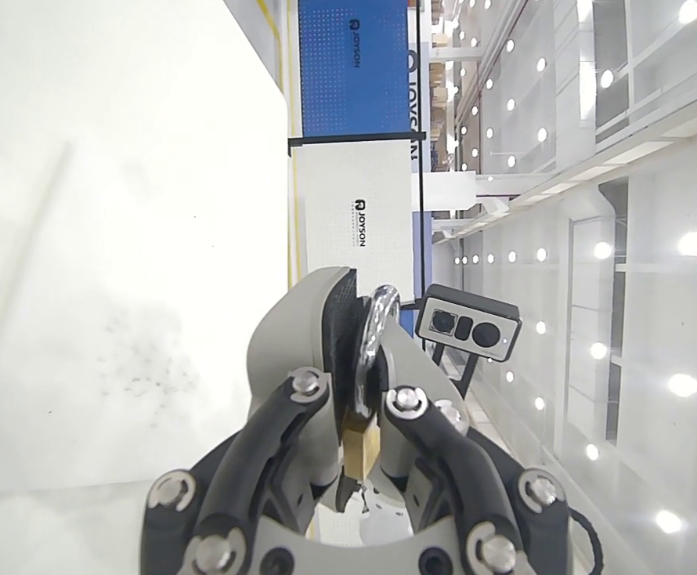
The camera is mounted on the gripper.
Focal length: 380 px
- range to the lock near [361, 446]: 12 centimetres.
- distance to pixel [463, 121] minus distance to the silver shackle near [380, 313]: 656 centimetres.
- measured depth of pixel [473, 180]: 577 centimetres.
- pixel [650, 486] depth (from camera): 411 centimetres.
- pixel [35, 204]/pixel [319, 74] closer to camera: Pixel [35, 204].
